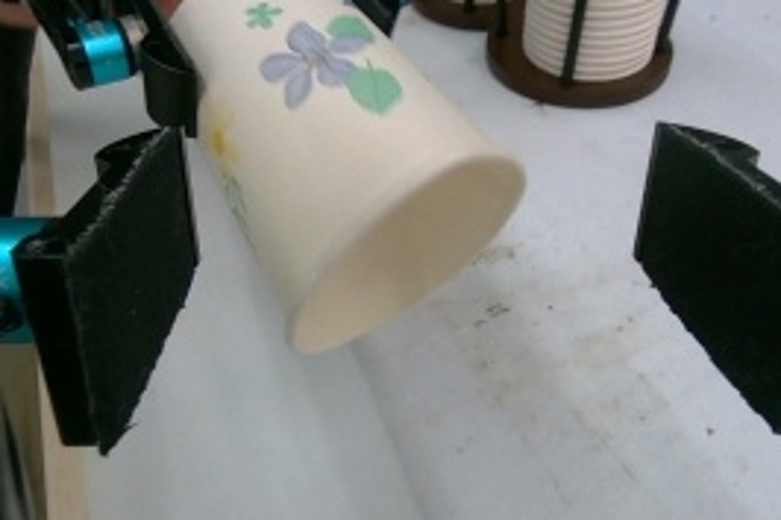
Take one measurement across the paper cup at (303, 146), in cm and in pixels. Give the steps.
Actual size ≈ 5.1 cm
Endpoints: (224, 186), (429, 84)
Size in pixels = √((429 - 224)² + (186 - 84)²) = 229 px
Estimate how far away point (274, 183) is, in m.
0.131
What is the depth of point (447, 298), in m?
0.261
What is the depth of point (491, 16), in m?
0.413
